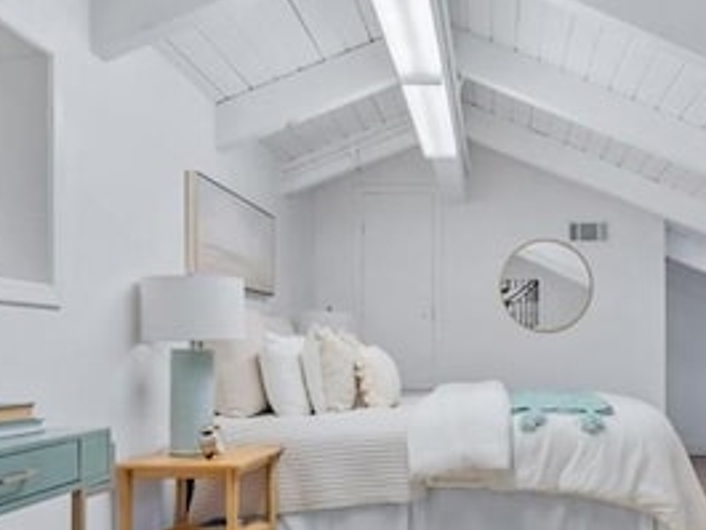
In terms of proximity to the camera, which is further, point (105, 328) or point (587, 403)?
point (587, 403)

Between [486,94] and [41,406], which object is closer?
[41,406]

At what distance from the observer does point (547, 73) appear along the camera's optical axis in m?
4.47

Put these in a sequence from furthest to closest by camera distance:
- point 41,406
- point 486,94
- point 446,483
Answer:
point 486,94
point 446,483
point 41,406

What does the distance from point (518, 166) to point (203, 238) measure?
9.69ft

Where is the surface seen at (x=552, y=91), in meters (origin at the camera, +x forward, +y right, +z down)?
(4.47, 1.08, -0.93)

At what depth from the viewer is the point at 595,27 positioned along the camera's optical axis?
3708 mm

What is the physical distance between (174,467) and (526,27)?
2.58 metres

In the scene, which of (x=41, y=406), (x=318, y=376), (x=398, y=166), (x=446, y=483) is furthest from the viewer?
(x=398, y=166)

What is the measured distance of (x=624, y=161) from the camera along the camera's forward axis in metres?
5.52

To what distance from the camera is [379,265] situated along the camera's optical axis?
637cm

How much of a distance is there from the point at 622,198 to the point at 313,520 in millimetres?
3465

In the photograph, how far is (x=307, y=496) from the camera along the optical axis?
345cm

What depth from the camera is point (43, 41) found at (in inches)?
109

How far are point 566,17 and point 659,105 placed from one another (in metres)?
0.81

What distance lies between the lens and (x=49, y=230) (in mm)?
2734

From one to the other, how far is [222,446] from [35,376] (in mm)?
898

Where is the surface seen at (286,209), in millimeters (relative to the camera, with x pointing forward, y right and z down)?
(5866, -398, -356)

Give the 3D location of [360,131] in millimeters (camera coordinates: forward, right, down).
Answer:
(5784, 93, -869)

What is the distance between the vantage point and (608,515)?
3.21m

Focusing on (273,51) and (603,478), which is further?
(273,51)

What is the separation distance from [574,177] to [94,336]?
376 cm

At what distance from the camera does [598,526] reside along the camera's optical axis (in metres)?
3.22
